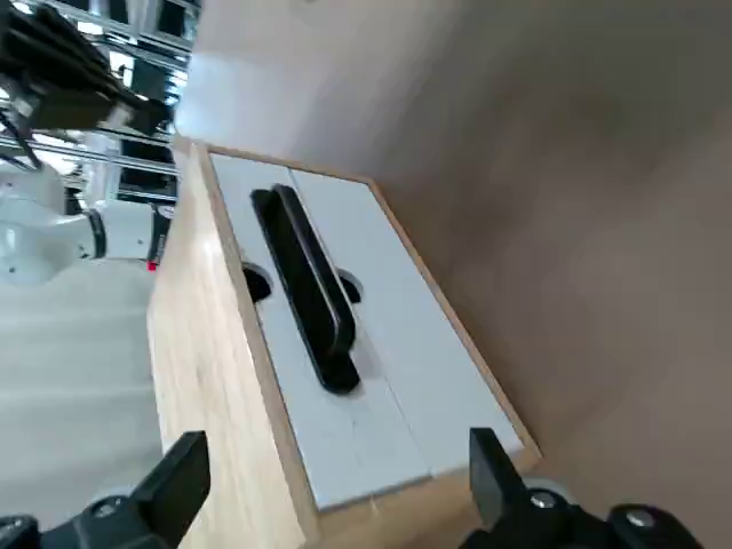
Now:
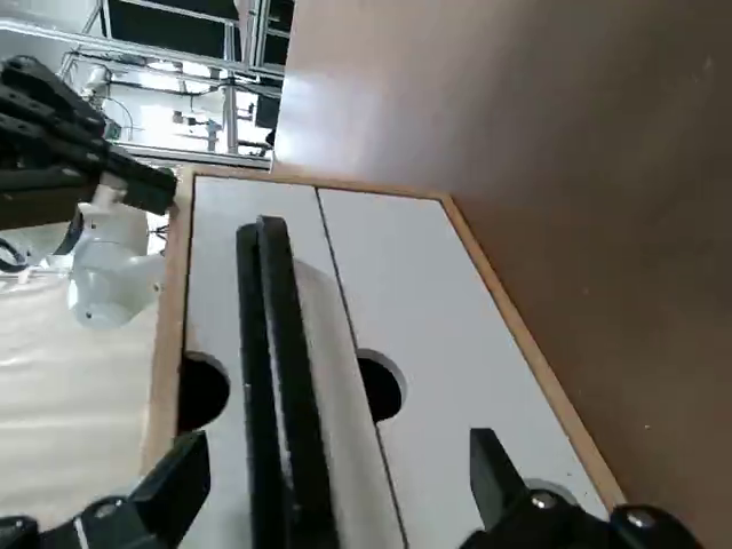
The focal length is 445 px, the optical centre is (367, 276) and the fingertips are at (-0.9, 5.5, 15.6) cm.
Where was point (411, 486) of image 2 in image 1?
[378, 336]
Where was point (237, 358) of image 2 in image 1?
[273, 267]
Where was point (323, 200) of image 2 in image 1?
[296, 178]
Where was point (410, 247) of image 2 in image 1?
[353, 212]
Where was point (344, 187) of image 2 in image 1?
[307, 169]
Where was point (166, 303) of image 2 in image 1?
[223, 234]
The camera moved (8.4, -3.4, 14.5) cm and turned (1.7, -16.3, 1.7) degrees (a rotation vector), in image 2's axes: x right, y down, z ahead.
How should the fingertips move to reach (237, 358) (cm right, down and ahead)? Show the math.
Match in image 1: (273, 267)
Lens distortion: small
Corrected for the turn = (273, 267) rotated by (-1.7, 16.3, -1.7) degrees = (401, 281)
Disparity in x = 401 - 237 = 164 px
Pixels from centre = 401 - 367 = 34 px
Depth = (focal length * move right - pixels from centre * move ahead) / disparity = (445 * 8.4 - 34 * 14.5) / 164 = (3738 - 493) / 164 = 3245 / 164 = 19.8 cm
Right of the camera = (x - centre x) * depth / focal length = (237 - 367) * 19.8 / 445 = -5.8 cm
Down from the camera = (y - centre y) * depth / focal length = (358 - 276) * 19.8 / 445 = 3.6 cm
Offset = (right, down, depth) - fingertips = (-5.8, 3.6, 19.8) - (-0.9, 5.5, 15.6) = (-4.9, -1.9, 4.2) cm
Would the fingertips close on that exact spot? no
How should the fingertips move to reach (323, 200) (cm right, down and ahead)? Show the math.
Match in image 1: (296, 178)
Lens distortion: small
Corrected for the turn = (296, 178) rotated by (-1.7, 16.3, -1.7) degrees = (421, 193)
Disparity in x = 421 - 323 = 98 px
Pixels from centre = 421 - 367 = 54 px
Depth = (focal length * move right - pixels from centre * move ahead) / disparity = (445 * 8.4 - 54 * 14.5) / 98 = (3738 - 783) / 98 = 2955 / 98 = 30.2 cm
Right of the camera = (x - centre x) * depth / focal length = (323 - 367) * 30.2 / 445 = -3.0 cm
Down from the camera = (y - centre y) * depth / focal length = (200 - 276) * 30.2 / 445 = -5.2 cm
Offset = (right, down, depth) - fingertips = (-3.0, -5.2, 30.2) - (-0.9, 5.5, 15.6) = (-2.1, -10.7, 14.6) cm
Would the fingertips close on that exact spot? no
